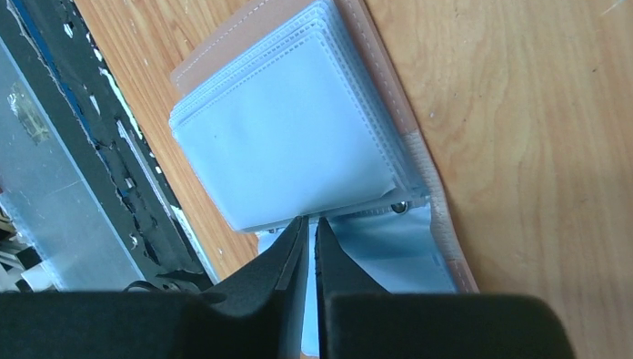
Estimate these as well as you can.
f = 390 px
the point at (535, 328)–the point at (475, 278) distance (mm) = 106
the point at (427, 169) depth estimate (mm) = 119
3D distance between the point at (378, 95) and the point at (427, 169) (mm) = 27
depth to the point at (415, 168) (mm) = 119
